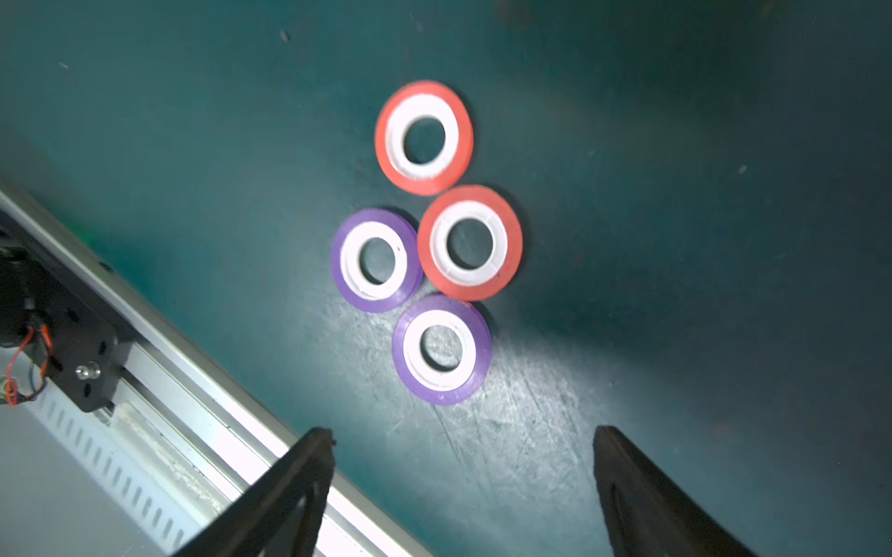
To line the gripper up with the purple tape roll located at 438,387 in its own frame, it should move 0.9 cm left and 3.8 cm down.
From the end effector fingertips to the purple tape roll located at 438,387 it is 7.3 cm.
